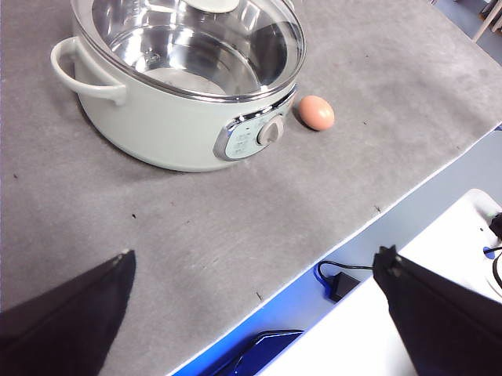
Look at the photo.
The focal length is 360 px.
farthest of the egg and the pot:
the egg
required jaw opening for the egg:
6.3 cm
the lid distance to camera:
47.3 cm
